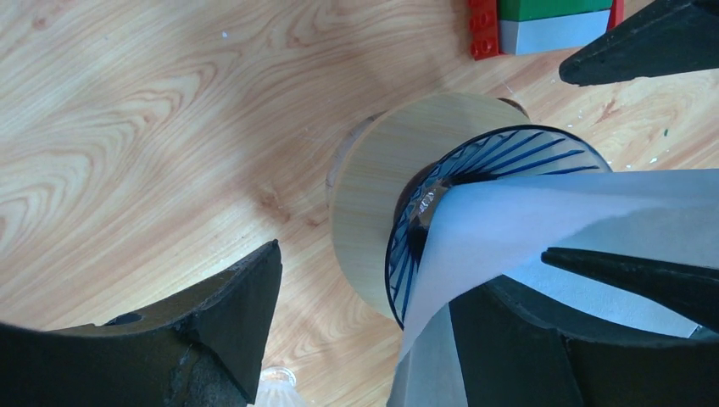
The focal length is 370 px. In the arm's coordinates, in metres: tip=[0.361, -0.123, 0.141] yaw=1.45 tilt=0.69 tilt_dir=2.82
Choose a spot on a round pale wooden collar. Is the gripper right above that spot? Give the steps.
Round pale wooden collar: at (415, 133)
Going straight down, the gripper lands at: (354, 234)
Error right in the image: about 0.027 m
Error up in the image: about 0.046 m
Image right, in the arm's axes = (cos(yaw), sin(yaw)) = (cos(1.45), sin(1.45)) = (0.121, 0.993)
Image up, in the arm's axes = (-sin(yaw), cos(yaw)) = (-0.993, 0.121)
Move = error right * image right + error up * image up = 0.027 * (0.121, 0.993) + 0.046 * (-0.993, 0.121) = (-0.042, 0.032) m
New position = tip + move = (0.361, -0.123) + (-0.042, 0.032) = (0.319, -0.091) m
Distance to move = sqrt((-0.042)^2 + 0.032^2) = 0.053 m
Lined up (within 0.02 m)? 0.053 >= 0.02, so no
